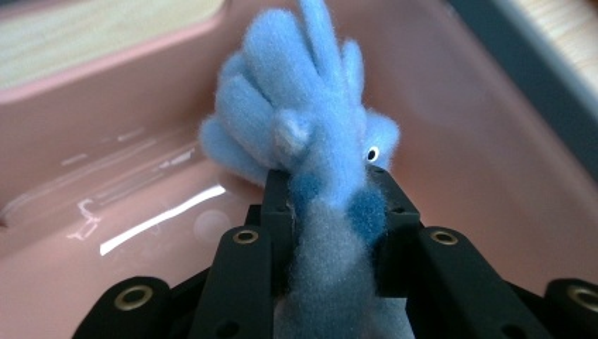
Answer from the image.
**Can you tell how far the blue glove @ <310, 141> is from the camera in centimeters?**
Roughly 8.9 cm.

**The spot at pixel <177, 126> farther than the spot at pixel <88, 82> by in centimeters?**
Roughly 5.2 cm.

**Measured from the camera, is the spot at pixel <301, 79> farther than the spot at pixel <161, 184>? Return a boolean.**
False

**Does the spot at pixel <329, 144> lie beyond 3.7 cm of the camera? Return a boolean.**
True

**Relative to the camera, is the spot at pixel <337, 245> nearer than the spot at pixel <422, 37>? Return a boolean.**
True

